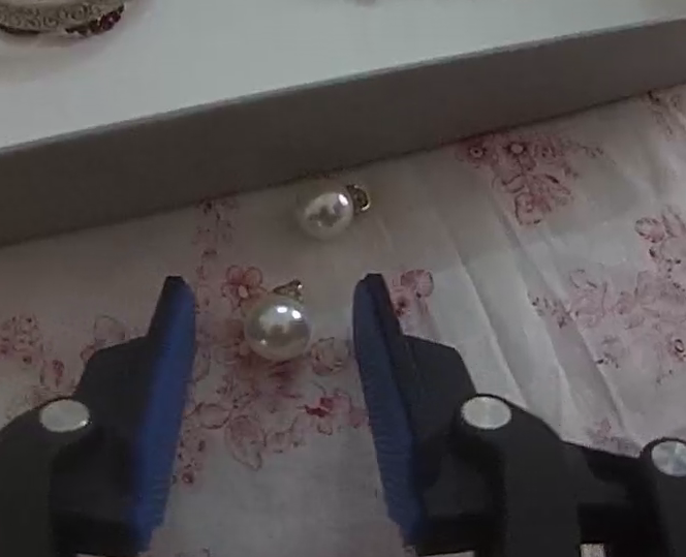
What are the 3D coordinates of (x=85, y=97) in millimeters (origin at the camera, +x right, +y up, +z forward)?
(-68, 46, 152)

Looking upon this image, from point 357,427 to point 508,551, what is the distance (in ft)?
0.205

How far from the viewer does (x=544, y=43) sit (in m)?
0.132

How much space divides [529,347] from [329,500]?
0.054 m

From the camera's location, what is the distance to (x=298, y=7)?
0.582ft

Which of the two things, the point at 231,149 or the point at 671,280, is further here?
the point at 671,280

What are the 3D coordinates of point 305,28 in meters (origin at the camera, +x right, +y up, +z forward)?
(-0.010, 0.072, 0.173)

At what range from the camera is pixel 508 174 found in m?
0.158

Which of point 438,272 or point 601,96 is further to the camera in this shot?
point 601,96

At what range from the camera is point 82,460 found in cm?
7.5

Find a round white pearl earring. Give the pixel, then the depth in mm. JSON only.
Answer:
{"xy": [278, 327], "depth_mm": 122}

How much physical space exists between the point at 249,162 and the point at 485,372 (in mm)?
67

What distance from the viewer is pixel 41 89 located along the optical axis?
0.152 meters

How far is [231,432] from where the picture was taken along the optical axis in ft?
0.396

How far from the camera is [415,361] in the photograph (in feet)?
0.312

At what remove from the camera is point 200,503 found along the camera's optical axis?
0.113m

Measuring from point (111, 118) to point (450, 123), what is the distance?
85mm

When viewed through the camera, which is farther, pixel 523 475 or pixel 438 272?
pixel 438 272

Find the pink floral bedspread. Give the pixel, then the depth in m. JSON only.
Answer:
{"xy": [638, 313], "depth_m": 0.143}
